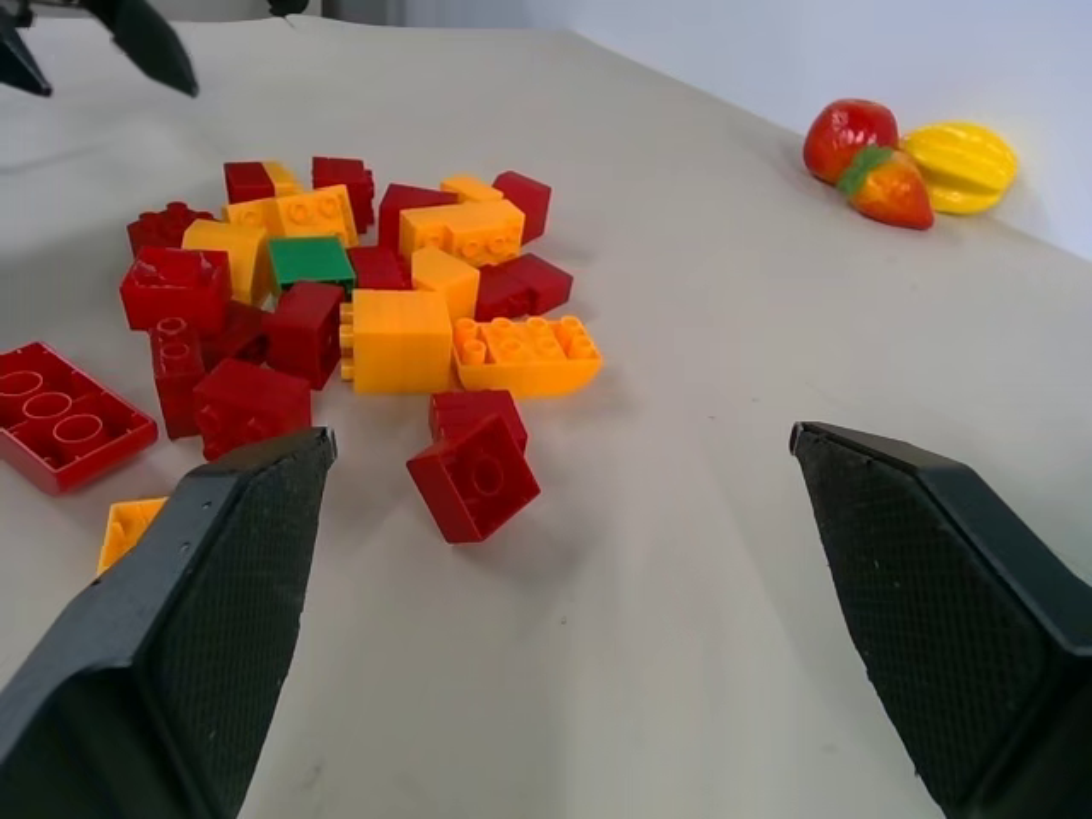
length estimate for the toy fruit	3 in
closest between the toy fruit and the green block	the green block
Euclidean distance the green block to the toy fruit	18 in
